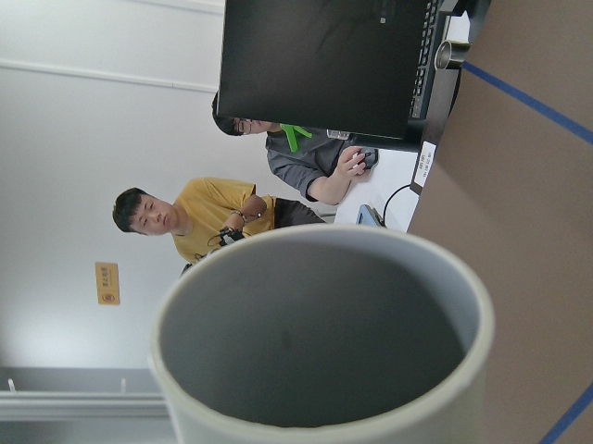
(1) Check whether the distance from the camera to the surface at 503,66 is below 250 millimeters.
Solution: No.
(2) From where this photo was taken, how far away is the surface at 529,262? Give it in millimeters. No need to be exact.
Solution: The surface at 529,262 has a depth from the camera of 469 millimeters.
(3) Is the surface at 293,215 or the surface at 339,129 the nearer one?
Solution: Comparing the surface at 293,215 and the surface at 339,129, the smaller distance from the camera belongs to the surface at 339,129.
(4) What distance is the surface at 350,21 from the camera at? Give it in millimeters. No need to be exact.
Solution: The depth at the surface at 350,21 is 659 millimeters.
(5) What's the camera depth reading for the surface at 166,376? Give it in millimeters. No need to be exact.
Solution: The camera sees the surface at 166,376 at a depth of 94 millimeters.
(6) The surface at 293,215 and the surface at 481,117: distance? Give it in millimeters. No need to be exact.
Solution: The straight-line distance between the surface at 293,215 and the surface at 481,117 is 1475 millimeters.
